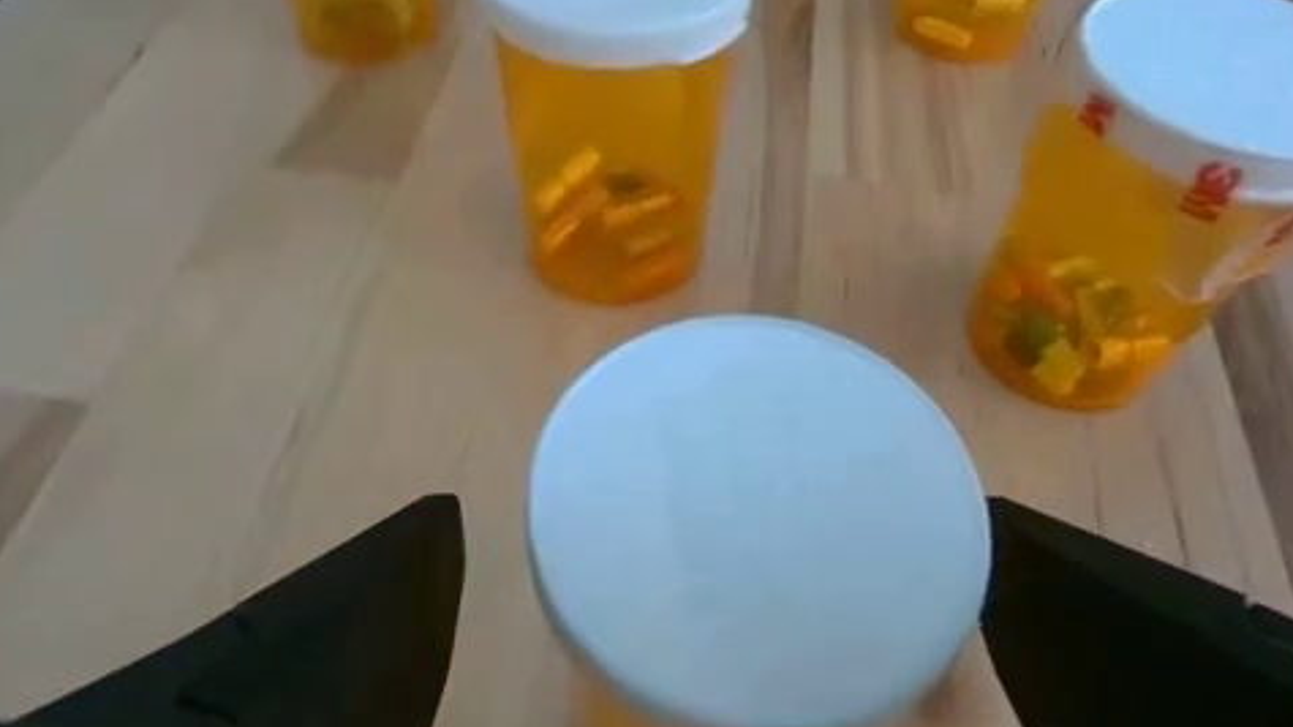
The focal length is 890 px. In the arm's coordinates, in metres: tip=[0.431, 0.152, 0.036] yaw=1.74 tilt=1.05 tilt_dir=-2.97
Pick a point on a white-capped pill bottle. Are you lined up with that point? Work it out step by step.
White-capped pill bottle: pixel (752, 562)
Going straight down, the gripper lands at: (730, 530)
Gap right in the picture ≈ -0.001 m
Gap up in the picture ≈ -0.016 m
Picture right, in the arm's axes = (cos(yaw), sin(yaw)) = (cos(1.74), sin(1.74)) = (-0.168, 0.986)
Picture up, in the arm's axes = (-sin(yaw), cos(yaw)) = (-0.986, -0.168)
Move = gap right × picture right + gap up × picture up = -0.001 × (-0.168, 0.986) + (-0.016) × (-0.986, -0.168) = (0.016, 0.002) m
New position = tip + move = (0.431, 0.152) + (0.016, 0.002) = (0.447, 0.154) m
Distance to move = √(0.016² + 0.002²) = 0.016 m
Lined up (within 0.02 m)? 0.016 < 0.02, so yes
